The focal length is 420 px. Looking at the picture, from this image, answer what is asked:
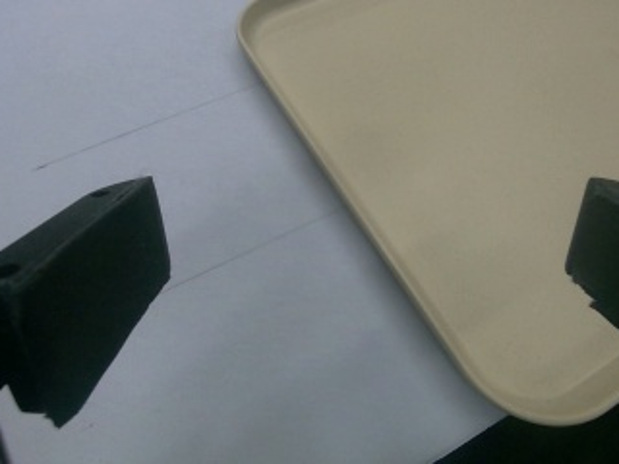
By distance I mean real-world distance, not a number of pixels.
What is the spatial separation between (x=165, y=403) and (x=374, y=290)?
91 mm

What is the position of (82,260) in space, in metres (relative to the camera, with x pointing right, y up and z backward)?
(-0.036, -0.004, -0.069)

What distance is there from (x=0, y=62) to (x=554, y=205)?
0.975 ft

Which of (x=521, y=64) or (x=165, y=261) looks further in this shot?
(x=521, y=64)

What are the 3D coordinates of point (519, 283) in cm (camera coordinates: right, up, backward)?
(8.8, -2.2, -17.1)

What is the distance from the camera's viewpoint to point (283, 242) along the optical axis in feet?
0.608

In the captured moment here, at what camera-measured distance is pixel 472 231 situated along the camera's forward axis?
0.182 metres

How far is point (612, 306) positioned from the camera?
3.01 inches

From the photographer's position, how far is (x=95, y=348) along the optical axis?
7.3cm

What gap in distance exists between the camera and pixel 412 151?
201mm

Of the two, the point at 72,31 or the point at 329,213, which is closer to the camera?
the point at 329,213

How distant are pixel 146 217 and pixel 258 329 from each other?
0.312ft

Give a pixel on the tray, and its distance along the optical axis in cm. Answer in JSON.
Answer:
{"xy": [469, 145], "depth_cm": 20.1}

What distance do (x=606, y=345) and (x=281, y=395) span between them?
0.425ft

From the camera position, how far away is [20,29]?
0.251 meters

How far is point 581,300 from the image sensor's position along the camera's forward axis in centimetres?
16.6

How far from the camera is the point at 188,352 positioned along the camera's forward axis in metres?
0.167

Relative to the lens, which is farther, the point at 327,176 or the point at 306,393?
the point at 327,176
